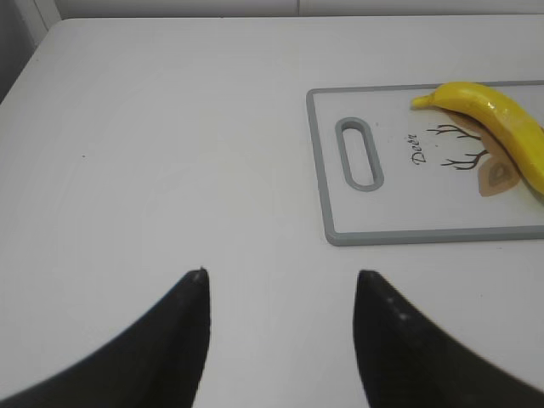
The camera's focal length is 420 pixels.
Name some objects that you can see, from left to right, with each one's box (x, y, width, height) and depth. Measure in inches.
1. white cutting board: [307, 82, 237, 163]; 16.5 in
2. yellow banana: [411, 82, 133, 112]; 17.2 in

